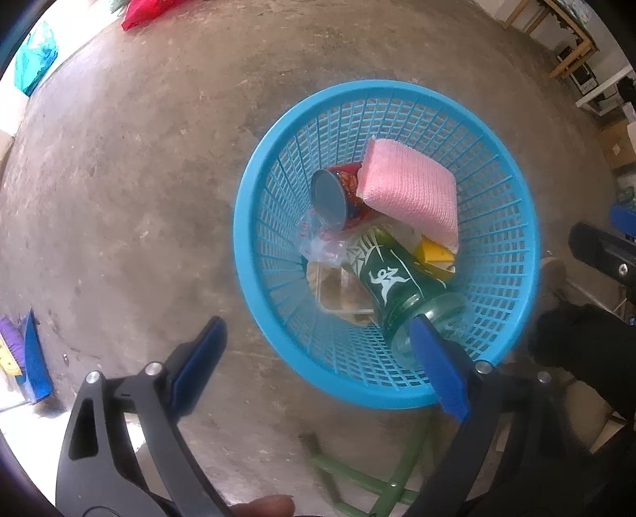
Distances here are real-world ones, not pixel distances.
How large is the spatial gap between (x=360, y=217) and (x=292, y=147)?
8.8 cm

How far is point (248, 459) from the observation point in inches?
12.36

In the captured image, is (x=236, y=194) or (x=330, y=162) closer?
(x=330, y=162)

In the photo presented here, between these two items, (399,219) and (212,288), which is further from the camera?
(212,288)

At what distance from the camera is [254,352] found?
1.083 feet

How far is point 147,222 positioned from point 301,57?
42.7cm

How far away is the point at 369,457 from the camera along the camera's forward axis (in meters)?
0.324

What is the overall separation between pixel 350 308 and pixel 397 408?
15.0cm

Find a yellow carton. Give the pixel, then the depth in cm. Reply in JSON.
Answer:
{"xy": [433, 252], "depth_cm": 20.4}

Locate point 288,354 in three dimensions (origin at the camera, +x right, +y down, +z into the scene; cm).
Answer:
(-1.7, 5.6, 13.1)

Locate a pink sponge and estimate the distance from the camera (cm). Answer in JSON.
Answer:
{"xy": [413, 191], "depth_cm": 17.7}

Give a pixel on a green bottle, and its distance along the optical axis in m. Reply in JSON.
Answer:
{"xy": [392, 278], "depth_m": 0.183}

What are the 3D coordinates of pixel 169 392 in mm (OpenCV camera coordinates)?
(-49, 45, 60)

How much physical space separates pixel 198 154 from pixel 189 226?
12.4 centimetres

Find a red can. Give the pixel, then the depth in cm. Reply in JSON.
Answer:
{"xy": [334, 196], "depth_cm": 21.3}

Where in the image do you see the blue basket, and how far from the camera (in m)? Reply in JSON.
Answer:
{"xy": [254, 167], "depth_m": 0.139}

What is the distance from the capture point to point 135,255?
0.327 meters

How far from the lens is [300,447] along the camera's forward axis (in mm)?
321

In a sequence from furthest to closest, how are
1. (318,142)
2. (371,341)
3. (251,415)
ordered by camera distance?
(251,415) → (371,341) → (318,142)

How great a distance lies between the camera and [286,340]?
0.432 feet

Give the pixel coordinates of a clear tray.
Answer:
[338, 290]

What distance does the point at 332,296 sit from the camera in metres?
0.285

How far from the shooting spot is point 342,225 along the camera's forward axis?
0.217 metres
